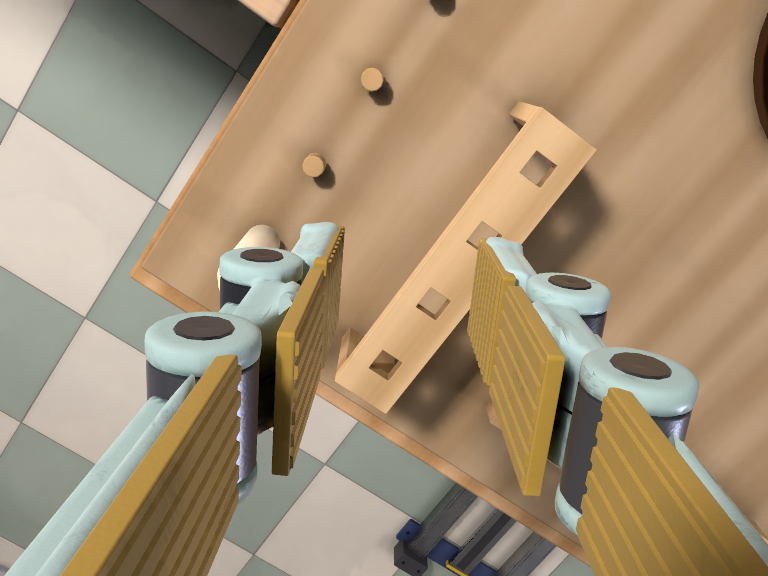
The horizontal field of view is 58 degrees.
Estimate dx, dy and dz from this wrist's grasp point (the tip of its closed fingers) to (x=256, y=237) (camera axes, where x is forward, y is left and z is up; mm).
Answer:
(198, 81, 34)

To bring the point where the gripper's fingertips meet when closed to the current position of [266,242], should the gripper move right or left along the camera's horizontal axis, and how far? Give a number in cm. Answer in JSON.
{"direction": "left", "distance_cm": 7.5}

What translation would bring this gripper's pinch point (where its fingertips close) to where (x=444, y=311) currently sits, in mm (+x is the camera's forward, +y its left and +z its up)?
(176, -26, -8)

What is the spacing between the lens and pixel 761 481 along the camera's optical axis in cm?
48.3

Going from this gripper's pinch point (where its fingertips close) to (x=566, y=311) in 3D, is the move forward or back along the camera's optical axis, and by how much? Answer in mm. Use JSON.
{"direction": "back", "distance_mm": 38}

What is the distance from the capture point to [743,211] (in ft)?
1.389

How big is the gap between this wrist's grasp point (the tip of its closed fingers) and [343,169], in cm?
23.2

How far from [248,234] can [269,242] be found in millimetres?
14

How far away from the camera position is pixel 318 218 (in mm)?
426

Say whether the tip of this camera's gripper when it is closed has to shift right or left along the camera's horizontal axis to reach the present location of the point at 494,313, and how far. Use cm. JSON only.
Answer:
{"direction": "right", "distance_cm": 2.2}

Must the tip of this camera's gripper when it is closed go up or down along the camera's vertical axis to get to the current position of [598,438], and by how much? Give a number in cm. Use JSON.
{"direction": "down", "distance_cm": 2.2}

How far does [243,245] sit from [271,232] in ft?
0.142

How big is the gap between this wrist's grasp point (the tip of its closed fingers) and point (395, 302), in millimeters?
174

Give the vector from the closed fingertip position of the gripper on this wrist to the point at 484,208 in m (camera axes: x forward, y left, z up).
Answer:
(0.158, -0.045, 0.046)

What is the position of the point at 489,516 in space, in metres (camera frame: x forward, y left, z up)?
(1.559, -0.240, -0.519)

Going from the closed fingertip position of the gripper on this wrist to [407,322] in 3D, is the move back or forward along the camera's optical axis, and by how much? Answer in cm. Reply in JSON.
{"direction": "forward", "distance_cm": 17.8}

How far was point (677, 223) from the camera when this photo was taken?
16.76 inches

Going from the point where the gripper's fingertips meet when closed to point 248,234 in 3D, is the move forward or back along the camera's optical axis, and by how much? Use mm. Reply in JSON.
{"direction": "forward", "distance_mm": 206}

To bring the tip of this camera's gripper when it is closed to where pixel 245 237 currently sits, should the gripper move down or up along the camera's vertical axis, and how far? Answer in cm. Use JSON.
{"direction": "up", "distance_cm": 3.4}
